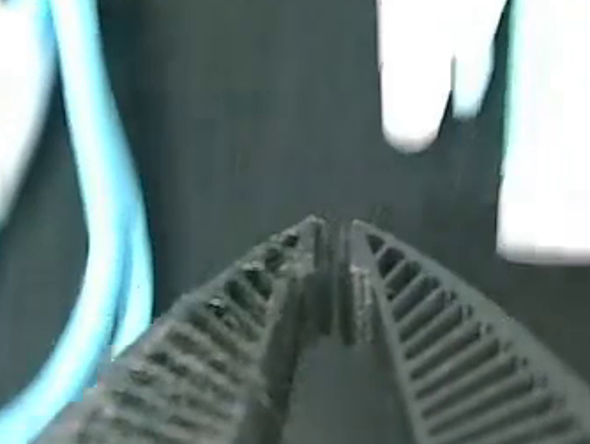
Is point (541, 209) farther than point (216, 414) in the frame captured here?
Yes

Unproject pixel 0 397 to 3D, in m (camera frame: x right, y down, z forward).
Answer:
(-0.054, 0.032, 0.161)

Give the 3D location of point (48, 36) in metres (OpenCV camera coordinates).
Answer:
(-0.048, -0.037, 0.162)

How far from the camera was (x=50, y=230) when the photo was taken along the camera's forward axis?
164mm

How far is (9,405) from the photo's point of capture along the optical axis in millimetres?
160

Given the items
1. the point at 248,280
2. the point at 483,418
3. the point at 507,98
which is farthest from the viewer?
the point at 507,98

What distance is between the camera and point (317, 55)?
16.2 cm

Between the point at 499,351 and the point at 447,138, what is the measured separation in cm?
6.5

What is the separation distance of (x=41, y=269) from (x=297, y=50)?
65 millimetres

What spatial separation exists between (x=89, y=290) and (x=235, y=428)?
7.0 centimetres

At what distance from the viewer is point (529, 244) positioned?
0.490ft

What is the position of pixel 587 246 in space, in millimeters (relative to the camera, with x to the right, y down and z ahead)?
(54, 5, 145)

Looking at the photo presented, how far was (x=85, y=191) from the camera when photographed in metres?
0.155

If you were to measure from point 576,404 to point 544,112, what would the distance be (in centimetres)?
7.2

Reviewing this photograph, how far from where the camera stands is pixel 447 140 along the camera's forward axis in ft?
0.521

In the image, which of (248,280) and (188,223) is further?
(188,223)

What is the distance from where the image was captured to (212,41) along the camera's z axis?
164 mm

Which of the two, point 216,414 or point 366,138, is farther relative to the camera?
point 366,138

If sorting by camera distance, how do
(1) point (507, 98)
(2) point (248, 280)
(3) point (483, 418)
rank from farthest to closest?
(1) point (507, 98) → (2) point (248, 280) → (3) point (483, 418)

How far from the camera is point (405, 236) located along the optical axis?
15.8 centimetres

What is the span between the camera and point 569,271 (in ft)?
0.511

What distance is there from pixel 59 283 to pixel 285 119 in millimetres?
53

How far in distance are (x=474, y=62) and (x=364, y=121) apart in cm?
2.5
